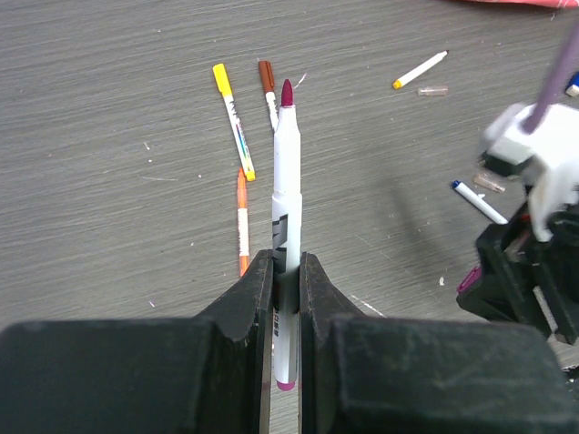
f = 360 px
**Question:** Range to the surface at (116, 40) (m)? Number only.
**Answer:** 0.408

**Question:** Range to the surface at (2, 259) (m)? Number only.
**Answer:** 0.347

**Question:** Range to the surface at (475, 75) (m)? Number only.
**Answer:** 0.427

**Question:** Range to the surface at (145, 139) (m)? Number only.
**Answer:** 0.383

**Question:** Range to the surface at (439, 121) (m)? Number only.
**Answer:** 0.410

**Question:** Range to the surface at (36, 252) (m)? Number only.
**Answer:** 0.350

**Question:** From this vantage point, how far off is the surface at (338, 54) (m)? Number only.
**Answer:** 0.422

**Question:** The surface at (439, 121) to the surface at (36, 252), how far (m)? Number only.
**Answer:** 0.453

